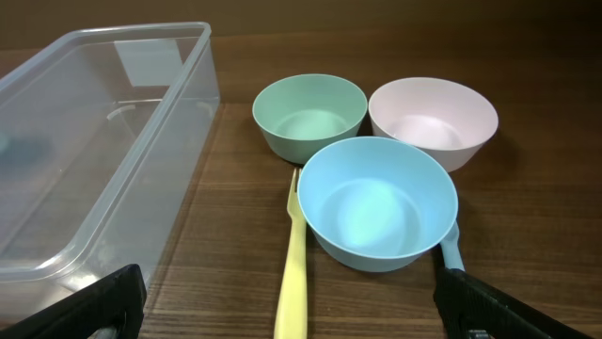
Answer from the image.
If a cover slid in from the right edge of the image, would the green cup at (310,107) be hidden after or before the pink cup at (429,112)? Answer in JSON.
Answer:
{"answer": "after"}
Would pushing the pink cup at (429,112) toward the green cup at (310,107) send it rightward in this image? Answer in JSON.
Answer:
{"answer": "no"}
